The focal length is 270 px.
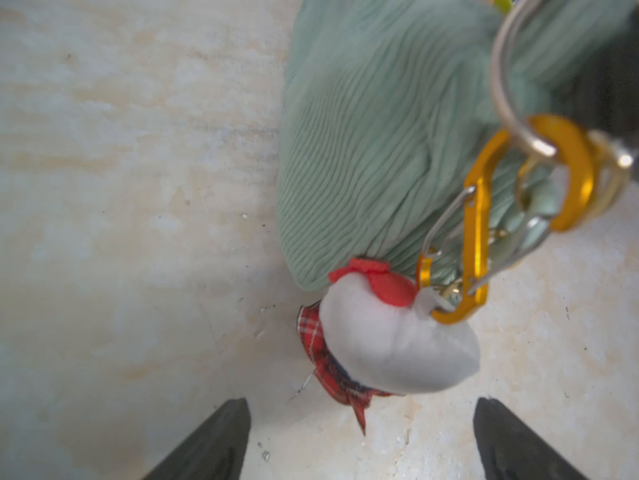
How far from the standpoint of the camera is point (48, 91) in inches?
7.99

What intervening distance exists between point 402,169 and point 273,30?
25.2 cm

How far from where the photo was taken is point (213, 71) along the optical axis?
0.233 meters

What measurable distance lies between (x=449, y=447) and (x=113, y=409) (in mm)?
202

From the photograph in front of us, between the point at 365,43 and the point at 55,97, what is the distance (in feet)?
0.709

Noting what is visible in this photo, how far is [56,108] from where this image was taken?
0.200 m

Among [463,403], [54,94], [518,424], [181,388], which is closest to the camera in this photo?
[518,424]

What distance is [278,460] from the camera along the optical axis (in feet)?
0.497

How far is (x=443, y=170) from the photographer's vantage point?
0.216 ft

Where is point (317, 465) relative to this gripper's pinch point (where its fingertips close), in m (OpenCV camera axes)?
(-0.013, 0.069, 0.062)

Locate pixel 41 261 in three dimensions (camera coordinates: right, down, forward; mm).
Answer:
(-151, 11, 169)

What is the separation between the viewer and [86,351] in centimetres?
15.7

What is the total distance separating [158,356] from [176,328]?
0.051ft

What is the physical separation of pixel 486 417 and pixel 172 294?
171 millimetres

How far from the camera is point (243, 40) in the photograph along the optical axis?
0.821 ft

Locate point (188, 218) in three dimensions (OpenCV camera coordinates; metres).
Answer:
(-0.084, -0.012, 0.191)

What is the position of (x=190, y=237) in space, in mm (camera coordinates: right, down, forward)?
(-82, -1, 187)

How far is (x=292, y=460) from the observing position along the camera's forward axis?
0.153 m

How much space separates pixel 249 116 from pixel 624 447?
1.334 feet

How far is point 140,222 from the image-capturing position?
0.606 feet

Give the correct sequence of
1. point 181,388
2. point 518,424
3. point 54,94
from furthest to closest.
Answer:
point 54,94 → point 181,388 → point 518,424

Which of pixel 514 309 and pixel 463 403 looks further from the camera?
pixel 514 309

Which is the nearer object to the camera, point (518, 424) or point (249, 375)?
point (518, 424)

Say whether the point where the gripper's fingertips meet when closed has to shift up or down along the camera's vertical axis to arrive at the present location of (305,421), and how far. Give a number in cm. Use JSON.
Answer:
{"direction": "down", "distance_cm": 4.7}

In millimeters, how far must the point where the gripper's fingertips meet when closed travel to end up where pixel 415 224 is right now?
63

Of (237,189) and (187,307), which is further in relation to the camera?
(237,189)

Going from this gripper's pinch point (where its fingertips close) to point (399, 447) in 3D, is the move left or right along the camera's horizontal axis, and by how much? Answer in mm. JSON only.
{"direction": "right", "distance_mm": 39}
